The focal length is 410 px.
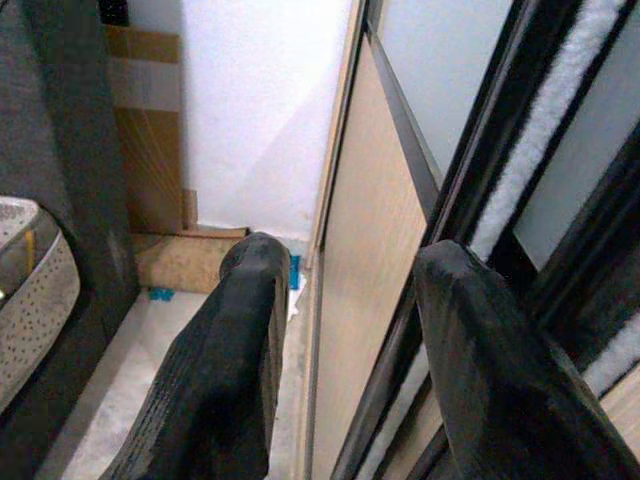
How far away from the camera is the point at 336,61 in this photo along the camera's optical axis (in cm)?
93.8

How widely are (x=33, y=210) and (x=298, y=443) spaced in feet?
2.052

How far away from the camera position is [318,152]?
1.054 metres

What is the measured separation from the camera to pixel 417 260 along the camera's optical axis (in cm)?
10.4

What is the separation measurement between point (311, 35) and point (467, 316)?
96.1 centimetres

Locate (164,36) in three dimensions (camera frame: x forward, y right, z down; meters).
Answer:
(0.900, -0.345, -0.444)

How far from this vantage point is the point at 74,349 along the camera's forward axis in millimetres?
778

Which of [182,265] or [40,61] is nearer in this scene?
[40,61]

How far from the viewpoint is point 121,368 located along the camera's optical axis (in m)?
0.875

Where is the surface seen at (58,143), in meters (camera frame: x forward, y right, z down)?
(0.644, -0.415, -0.148)

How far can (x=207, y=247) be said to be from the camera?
1.093m

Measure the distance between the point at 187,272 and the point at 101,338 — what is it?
0.247 m

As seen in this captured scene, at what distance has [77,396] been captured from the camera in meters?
0.810

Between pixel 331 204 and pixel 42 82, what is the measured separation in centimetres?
66.3

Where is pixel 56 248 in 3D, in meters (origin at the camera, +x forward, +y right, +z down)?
(0.695, -0.450, 0.019)

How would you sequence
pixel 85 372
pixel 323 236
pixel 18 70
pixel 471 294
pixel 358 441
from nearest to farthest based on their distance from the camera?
pixel 471 294 < pixel 358 441 < pixel 18 70 < pixel 85 372 < pixel 323 236

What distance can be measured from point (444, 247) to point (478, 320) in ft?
0.108

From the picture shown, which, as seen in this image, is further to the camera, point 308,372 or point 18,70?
point 308,372

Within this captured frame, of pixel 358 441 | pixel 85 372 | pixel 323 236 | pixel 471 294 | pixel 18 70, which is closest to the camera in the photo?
pixel 471 294

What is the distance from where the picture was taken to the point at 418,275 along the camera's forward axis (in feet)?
0.329

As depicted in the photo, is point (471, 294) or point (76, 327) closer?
point (471, 294)

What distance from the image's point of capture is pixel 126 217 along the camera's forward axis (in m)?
0.894

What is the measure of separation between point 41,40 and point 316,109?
1.877ft
